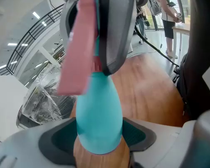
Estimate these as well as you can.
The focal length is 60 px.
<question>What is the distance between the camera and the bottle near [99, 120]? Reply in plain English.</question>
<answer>5.8 centimetres.</answer>
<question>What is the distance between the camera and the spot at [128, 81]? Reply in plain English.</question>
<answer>33.7 centimetres.</answer>
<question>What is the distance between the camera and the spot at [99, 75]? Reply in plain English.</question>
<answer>6.2 centimetres.</answer>
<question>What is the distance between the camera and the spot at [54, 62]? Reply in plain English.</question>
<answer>270.0 centimetres.</answer>
